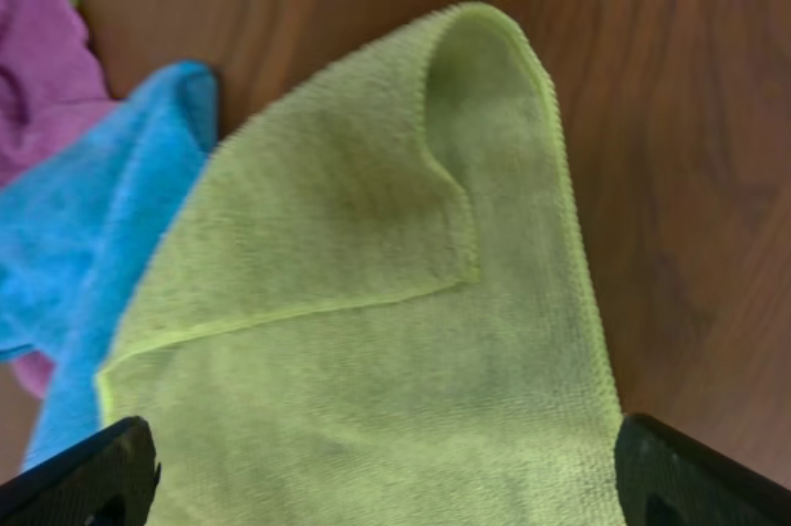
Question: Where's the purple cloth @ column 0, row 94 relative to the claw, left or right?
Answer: Looks like left.

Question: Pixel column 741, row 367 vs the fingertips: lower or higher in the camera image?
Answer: In the camera image, pixel column 741, row 367 appears higher than the fingertips.

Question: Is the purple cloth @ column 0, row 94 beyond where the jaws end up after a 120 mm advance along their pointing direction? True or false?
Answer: True.

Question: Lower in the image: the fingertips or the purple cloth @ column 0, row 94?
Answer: In the image, the fingertips appear lower than the purple cloth @ column 0, row 94.

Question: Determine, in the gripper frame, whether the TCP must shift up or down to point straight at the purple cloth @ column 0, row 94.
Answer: It's up in the gripper's frame.

